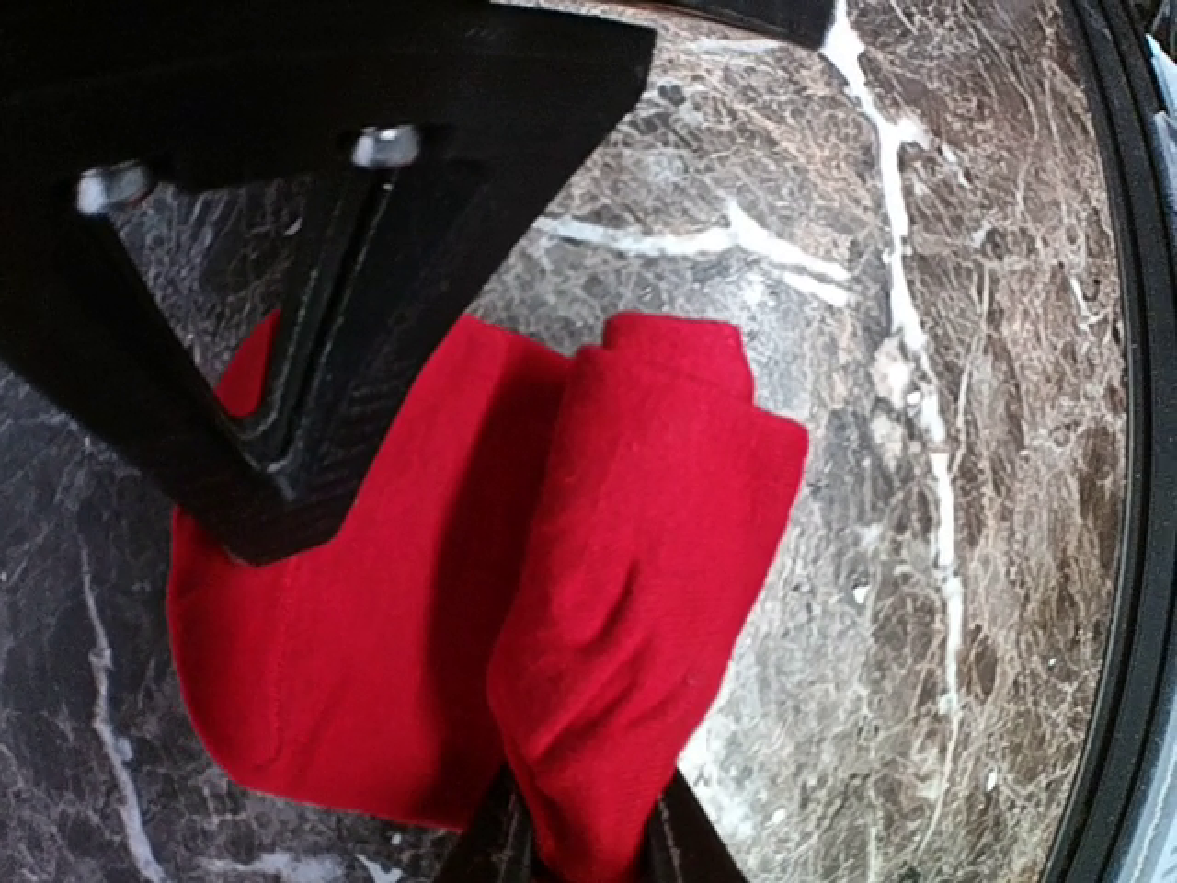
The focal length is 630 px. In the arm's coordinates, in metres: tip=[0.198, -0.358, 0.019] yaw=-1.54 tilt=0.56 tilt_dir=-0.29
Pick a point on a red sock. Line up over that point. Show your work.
Red sock: at (642, 552)
Spot straight below the gripper: (587, 773)
Offset right in the picture: about 0.002 m
Offset up in the picture: about 0.037 m
Picture right, in the arm's axes = (cos(yaw), sin(yaw)) = (cos(-1.54), sin(-1.54)) = (0.031, -1.000)
Picture up, in the arm's axes = (-sin(yaw), cos(yaw)) = (1.000, 0.031)
Move = offset right * picture right + offset up * picture up = 0.002 * (0.031, -1.000) + 0.037 * (1.000, 0.031) = (0.037, -0.001) m
New position = tip + move = (0.198, -0.358) + (0.037, -0.001) = (0.235, -0.359) m
Length of the move = sqrt(0.037^2 + (-0.001)^2) = 0.037 m
Lined up already (within 0.02 m)? 0.037 >= 0.02, so no
